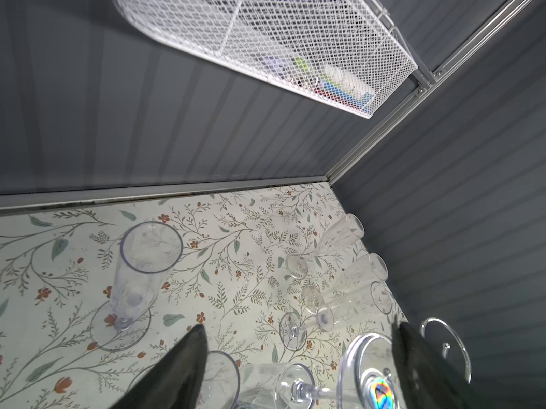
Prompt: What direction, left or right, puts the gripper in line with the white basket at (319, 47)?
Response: right

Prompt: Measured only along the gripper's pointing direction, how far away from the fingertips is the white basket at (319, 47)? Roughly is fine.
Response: 26 cm

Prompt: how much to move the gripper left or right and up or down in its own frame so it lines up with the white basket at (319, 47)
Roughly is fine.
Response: right: 3 cm / up: 12 cm

